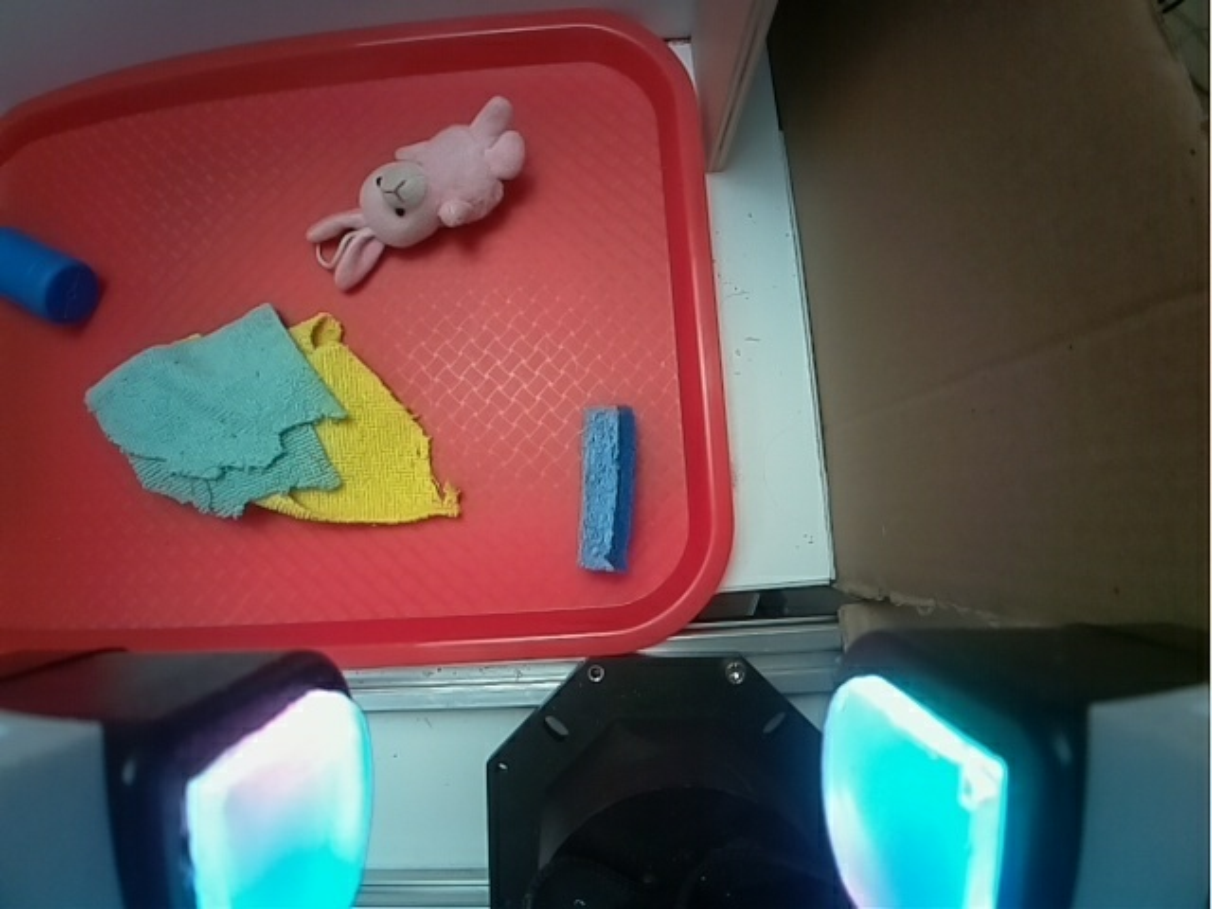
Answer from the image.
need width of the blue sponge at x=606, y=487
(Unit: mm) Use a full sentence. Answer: The estimated width of the blue sponge at x=606, y=487 is 23 mm.
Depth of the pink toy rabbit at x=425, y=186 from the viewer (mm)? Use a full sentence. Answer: Along the camera's viewing axis, the pink toy rabbit at x=425, y=186 is 278 mm out.
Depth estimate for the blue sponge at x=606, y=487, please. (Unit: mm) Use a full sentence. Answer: In camera coordinates, the blue sponge at x=606, y=487 has a depth of 276 mm.
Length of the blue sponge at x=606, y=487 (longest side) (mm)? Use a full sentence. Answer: Tip to tip, the blue sponge at x=606, y=487 measures about 74 mm.
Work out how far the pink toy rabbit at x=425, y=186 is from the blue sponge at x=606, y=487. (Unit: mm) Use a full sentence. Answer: The distance of the pink toy rabbit at x=425, y=186 from the blue sponge at x=606, y=487 is about 158 mm.
